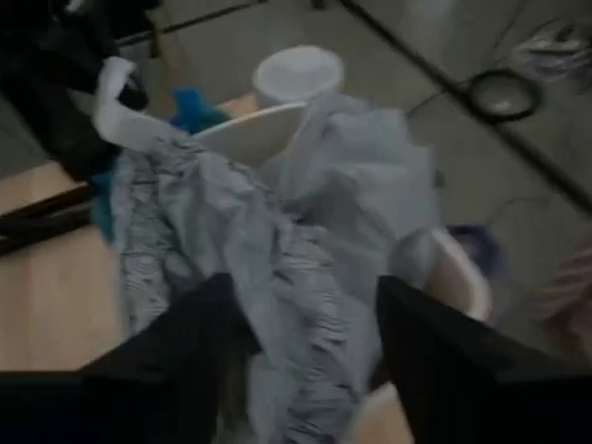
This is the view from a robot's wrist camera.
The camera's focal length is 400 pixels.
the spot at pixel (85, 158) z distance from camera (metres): 0.524
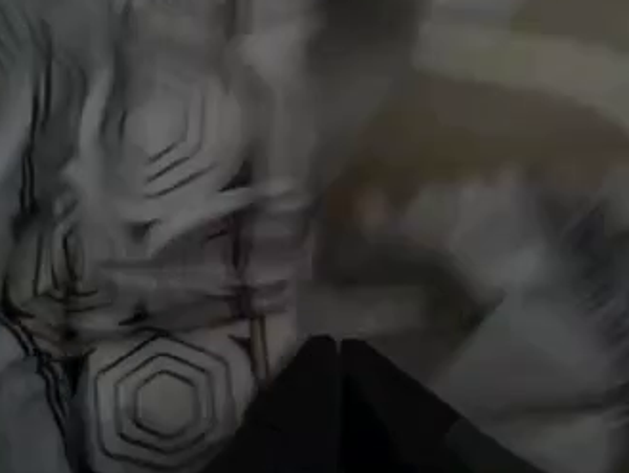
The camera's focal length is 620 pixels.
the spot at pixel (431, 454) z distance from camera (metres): 0.064
